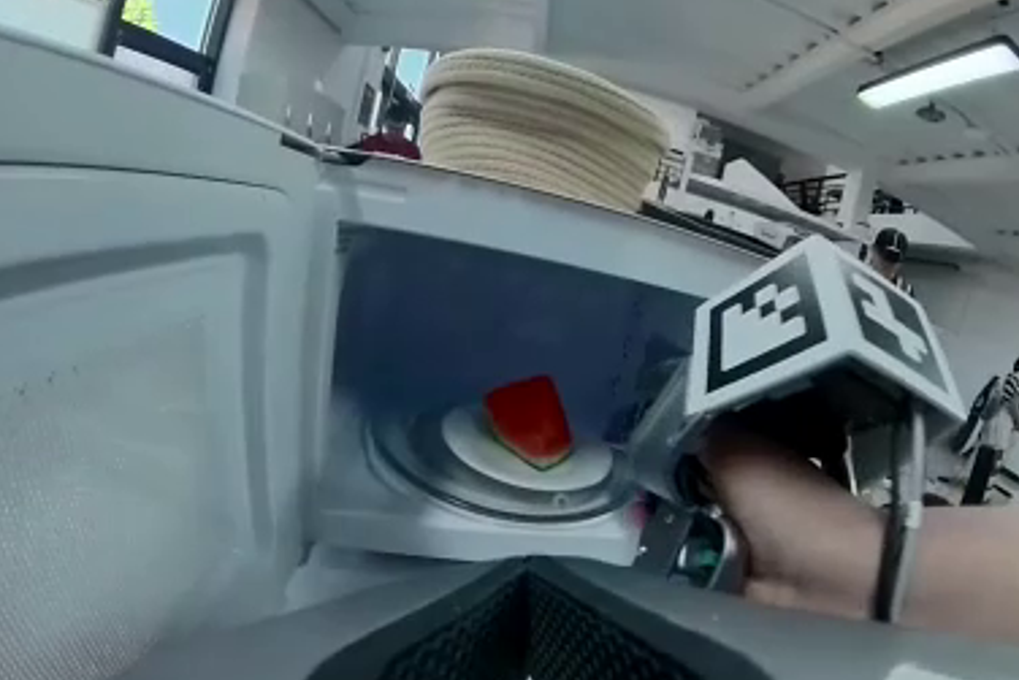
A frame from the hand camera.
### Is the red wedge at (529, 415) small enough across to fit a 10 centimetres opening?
Yes

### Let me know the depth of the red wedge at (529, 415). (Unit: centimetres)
34.9 centimetres

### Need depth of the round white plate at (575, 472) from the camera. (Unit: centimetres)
33.7 centimetres

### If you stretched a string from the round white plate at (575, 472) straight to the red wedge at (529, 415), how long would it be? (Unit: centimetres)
6.2 centimetres

